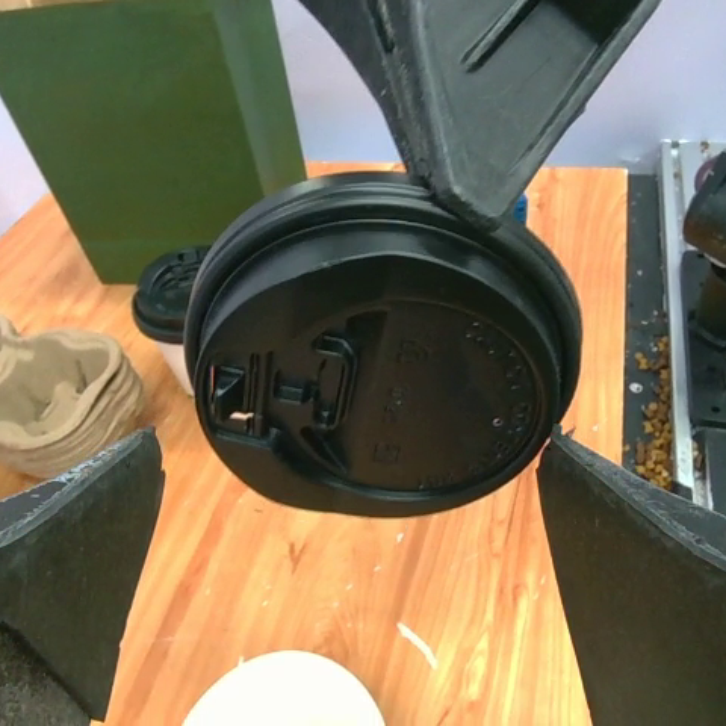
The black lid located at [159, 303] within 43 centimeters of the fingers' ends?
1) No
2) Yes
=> 2) Yes
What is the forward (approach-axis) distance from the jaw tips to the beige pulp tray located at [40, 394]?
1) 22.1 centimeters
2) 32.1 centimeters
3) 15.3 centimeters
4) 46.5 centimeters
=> 1) 22.1 centimeters
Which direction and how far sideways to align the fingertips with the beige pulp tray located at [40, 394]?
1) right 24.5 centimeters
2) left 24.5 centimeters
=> 2) left 24.5 centimeters
